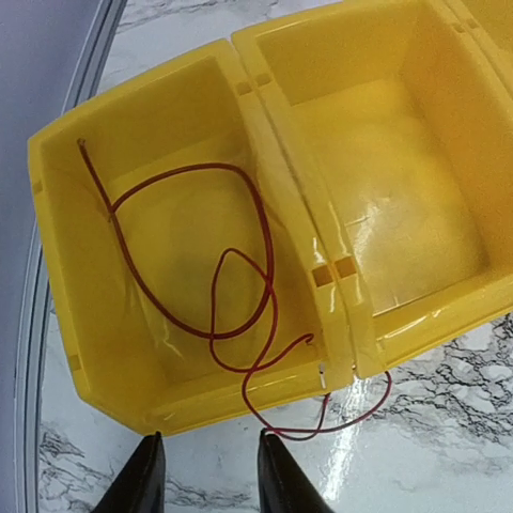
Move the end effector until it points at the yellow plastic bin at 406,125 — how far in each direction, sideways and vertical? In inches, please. 5.1 inches to the right, then 3.4 inches up
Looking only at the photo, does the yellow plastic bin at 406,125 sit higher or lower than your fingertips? Higher
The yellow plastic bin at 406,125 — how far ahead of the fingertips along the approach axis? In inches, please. Approximately 6.2 inches
